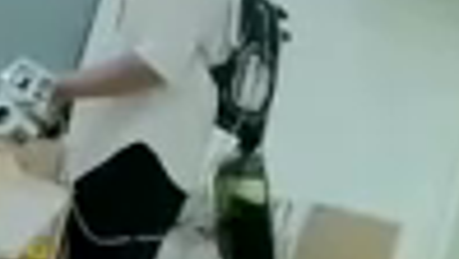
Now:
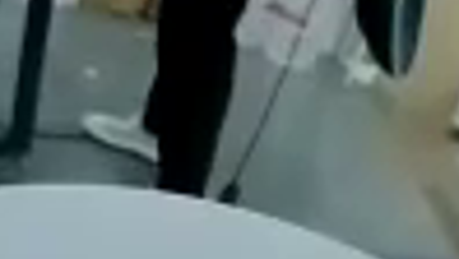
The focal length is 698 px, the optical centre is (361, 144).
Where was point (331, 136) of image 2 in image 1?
out of view
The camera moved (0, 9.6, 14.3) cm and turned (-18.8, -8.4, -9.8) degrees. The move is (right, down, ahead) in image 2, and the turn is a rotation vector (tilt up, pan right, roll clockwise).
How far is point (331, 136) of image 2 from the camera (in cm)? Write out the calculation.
Match in image 1: out of view, so can't triangulate
Estimated depth ≈ 259.6 cm
